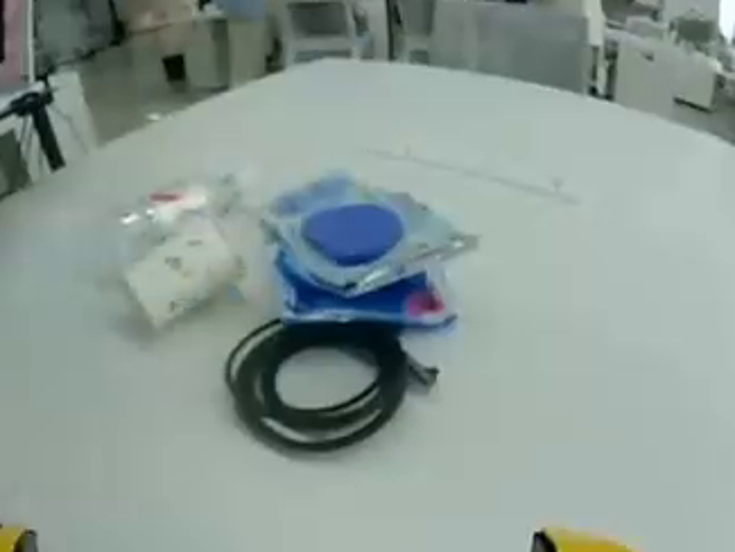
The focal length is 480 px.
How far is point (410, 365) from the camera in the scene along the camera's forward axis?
0.30 metres

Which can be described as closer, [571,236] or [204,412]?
[204,412]

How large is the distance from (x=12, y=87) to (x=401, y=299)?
0.73 metres

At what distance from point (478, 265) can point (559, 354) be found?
115 mm

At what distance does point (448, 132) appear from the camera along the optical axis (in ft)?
2.27

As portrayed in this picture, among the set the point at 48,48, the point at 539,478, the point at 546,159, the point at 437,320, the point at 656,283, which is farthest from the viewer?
the point at 48,48

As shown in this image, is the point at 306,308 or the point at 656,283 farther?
the point at 656,283

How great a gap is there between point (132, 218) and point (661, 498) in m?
0.47

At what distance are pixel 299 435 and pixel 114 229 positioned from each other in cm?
35.5

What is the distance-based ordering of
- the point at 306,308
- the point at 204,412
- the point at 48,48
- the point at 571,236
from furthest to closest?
the point at 48,48
the point at 571,236
the point at 306,308
the point at 204,412

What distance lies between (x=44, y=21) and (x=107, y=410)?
18.966ft

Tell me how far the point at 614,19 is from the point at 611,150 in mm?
3656

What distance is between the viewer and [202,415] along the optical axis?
0.909 ft

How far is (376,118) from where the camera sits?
751mm

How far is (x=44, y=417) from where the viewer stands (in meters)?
0.27

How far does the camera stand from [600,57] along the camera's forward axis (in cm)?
250.9

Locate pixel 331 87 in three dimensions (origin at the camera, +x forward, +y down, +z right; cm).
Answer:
(94.5, -39.4, -6.2)

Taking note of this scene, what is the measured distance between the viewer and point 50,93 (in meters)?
0.73

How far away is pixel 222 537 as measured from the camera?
0.693ft

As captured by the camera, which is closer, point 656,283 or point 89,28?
point 656,283

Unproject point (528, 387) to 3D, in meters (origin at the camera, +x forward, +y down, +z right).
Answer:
(0.298, 0.070, 0.108)

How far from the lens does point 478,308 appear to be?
0.36 m

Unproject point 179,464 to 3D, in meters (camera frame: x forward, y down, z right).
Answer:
(0.247, 0.110, -0.106)
